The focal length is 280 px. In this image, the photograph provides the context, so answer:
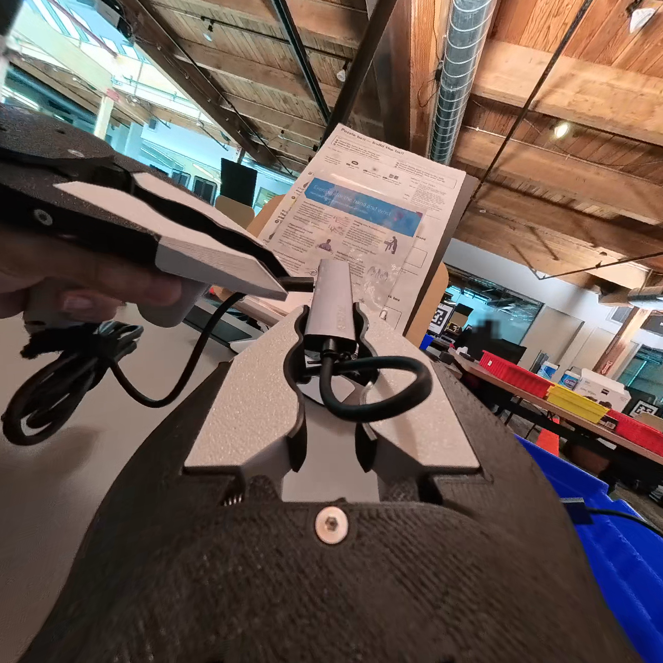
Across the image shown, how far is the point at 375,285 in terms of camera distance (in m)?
0.440

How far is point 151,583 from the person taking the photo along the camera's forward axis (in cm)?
4.3

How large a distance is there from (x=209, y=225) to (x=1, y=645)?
0.671 feet

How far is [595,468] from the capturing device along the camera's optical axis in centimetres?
357.6

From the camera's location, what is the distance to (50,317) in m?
0.150

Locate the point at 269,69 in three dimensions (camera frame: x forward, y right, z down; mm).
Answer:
(4423, -991, -4165)

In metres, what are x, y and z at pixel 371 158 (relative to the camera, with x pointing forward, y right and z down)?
(0.550, 0.079, -0.343)

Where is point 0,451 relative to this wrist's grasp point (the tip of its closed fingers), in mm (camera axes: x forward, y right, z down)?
(29, -216, 93)

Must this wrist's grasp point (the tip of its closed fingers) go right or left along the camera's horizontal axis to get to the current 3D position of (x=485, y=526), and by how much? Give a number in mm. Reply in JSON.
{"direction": "right", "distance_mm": 28}

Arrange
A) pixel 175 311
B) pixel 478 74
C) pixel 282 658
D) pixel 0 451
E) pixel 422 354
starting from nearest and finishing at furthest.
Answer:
pixel 282 658, pixel 422 354, pixel 175 311, pixel 0 451, pixel 478 74

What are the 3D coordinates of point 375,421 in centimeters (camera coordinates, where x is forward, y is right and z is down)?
(7.4, 1.2, 2.4)

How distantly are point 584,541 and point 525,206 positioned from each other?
5825 mm

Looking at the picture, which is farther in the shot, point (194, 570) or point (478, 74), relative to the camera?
point (478, 74)

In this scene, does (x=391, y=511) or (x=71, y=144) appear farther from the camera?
(x=71, y=144)

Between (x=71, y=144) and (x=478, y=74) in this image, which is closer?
(x=71, y=144)

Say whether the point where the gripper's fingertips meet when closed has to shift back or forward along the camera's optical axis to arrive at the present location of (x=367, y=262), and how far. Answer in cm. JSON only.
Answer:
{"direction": "forward", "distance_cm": 30.2}

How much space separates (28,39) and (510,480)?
7461 millimetres

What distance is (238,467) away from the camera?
0.063 metres

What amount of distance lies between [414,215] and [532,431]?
16.283 feet

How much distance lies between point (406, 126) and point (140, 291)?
13.588 ft

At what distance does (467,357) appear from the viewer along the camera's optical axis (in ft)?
6.354

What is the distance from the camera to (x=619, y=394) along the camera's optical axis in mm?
1777

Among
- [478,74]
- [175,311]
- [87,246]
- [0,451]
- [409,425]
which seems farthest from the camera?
[478,74]

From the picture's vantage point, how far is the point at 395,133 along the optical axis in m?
3.434

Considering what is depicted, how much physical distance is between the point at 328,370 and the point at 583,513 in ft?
0.988

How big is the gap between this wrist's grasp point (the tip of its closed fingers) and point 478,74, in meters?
3.730

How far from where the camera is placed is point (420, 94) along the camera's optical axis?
2803 millimetres
